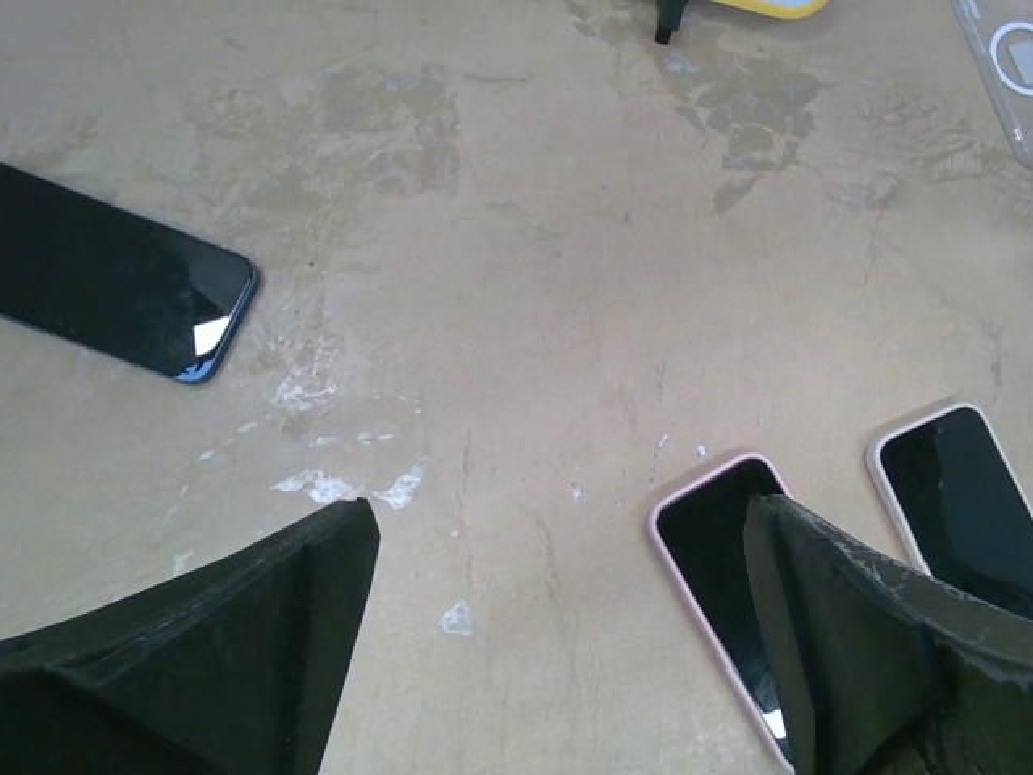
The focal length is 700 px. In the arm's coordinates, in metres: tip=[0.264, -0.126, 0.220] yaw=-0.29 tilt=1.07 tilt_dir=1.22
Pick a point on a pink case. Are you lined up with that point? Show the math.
Pink case: at (748, 456)
Spot straight below the gripper: (532, 542)
Error right in the image ≈ 0.111 m
Error up in the image ≈ 0.046 m
Image right, in the arm's axes = (cos(yaw), sin(yaw)) = (cos(-0.29), sin(-0.29)) = (0.958, -0.286)
Image up, in the arm's axes = (-sin(yaw), cos(yaw)) = (0.286, 0.958)
Move = error right × image right + error up × image up = 0.111 × (0.958, -0.286) + 0.046 × (0.286, 0.958) = (0.119, 0.012) m
New position = tip + move = (0.264, -0.126) + (0.119, 0.012) = (0.383, -0.114) m
Length of the move = √(0.119² + 0.012²) = 0.120 m
Lined up (within 0.02 m)? 0.120 ≥ 0.02, so no
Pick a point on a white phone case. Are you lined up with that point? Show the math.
White phone case: at (943, 410)
Spot straight below the gripper: (532, 542)
Error right in the image ≈ 0.228 m
Error up in the image ≈ 0.074 m
Image right, in the arm's axes = (cos(yaw), sin(yaw)) = (cos(-0.29), sin(-0.29)) = (0.958, -0.286)
Image up, in the arm's axes = (-sin(yaw), cos(yaw)) = (0.286, 0.958)
Move = error right × image right + error up × image up = 0.228 × (0.958, -0.286) + 0.074 × (0.286, 0.958) = (0.240, 0.006) m
New position = tip + move = (0.264, -0.126) + (0.240, 0.006) = (0.504, -0.120) m
Length of the move = √(0.240² + 0.006²) = 0.240 m
Lined up (within 0.02 m)? 0.240 ≥ 0.02, so no
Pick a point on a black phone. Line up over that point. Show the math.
Black phone: at (34, 251)
Spot straight below the gripper: (532, 542)
Error right in the image ≈ -0.249 m
Error up in the image ≈ 0.136 m
Image right, in the arm's axes = (cos(yaw), sin(yaw)) = (cos(-0.29), sin(-0.29)) = (0.958, -0.286)
Image up, in the arm's axes = (-sin(yaw), cos(yaw)) = (0.286, 0.958)
Move = error right × image right + error up × image up = -0.249 × (0.958, -0.286) + 0.136 × (0.286, 0.958) = (-0.200, 0.202) m
New position = tip + move = (0.264, -0.126) + (-0.200, 0.202) = (0.064, 0.076) m
Length of the move = √((-0.200)² + 0.202²) = 0.284 m
Lined up before moving (within 0.02 m)? 0.284 ≥ 0.02, so no
